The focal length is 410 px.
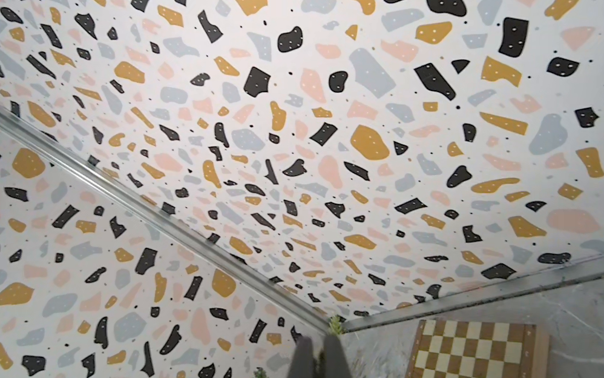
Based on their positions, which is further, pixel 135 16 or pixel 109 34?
pixel 109 34

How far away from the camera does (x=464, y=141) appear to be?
525 millimetres

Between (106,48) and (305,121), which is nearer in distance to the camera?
(305,121)

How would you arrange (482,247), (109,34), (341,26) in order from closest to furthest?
(341,26) → (109,34) → (482,247)

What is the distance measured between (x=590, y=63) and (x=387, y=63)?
8.34 inches

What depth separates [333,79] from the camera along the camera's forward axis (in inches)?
20.92

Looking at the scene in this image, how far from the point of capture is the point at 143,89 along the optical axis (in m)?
0.697

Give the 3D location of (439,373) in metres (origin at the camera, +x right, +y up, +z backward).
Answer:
(0.217, -0.264, -0.677)

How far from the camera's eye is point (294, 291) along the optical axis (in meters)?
1.065

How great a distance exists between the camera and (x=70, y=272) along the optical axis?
2.980 ft

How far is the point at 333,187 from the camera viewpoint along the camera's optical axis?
2.315 feet

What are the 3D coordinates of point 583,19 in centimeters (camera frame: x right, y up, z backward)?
(26.9, 15.1, -35.9)

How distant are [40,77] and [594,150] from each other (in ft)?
2.989

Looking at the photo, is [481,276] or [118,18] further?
[481,276]

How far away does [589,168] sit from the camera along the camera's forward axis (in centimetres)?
48.1

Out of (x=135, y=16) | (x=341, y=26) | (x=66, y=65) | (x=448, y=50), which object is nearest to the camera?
(x=448, y=50)

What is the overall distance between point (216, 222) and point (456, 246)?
1.702 feet

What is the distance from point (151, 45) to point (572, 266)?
698 millimetres

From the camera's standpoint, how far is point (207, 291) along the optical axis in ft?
3.361

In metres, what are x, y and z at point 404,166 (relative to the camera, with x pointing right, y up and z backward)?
(0.154, 0.033, -0.605)

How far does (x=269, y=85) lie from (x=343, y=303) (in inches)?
23.78

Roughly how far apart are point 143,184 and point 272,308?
42.8cm

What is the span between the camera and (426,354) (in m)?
0.718
